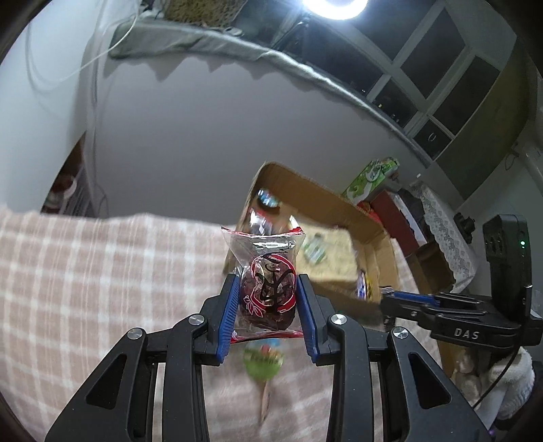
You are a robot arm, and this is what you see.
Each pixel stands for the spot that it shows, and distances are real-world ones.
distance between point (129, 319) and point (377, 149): 97.7 cm
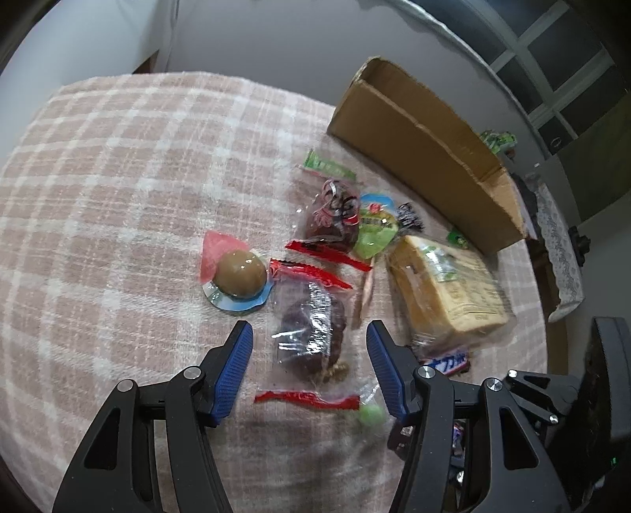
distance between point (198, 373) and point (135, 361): 5.7 cm
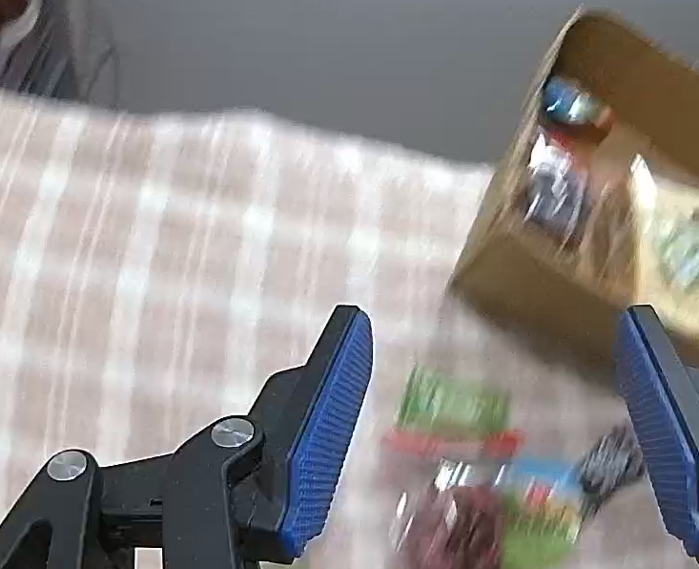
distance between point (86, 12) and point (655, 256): 77.2 cm
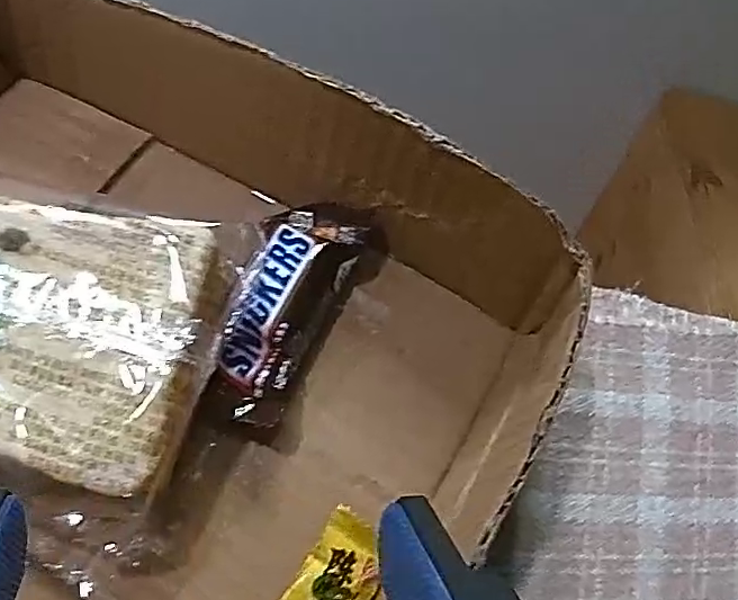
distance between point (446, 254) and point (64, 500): 14.5 cm
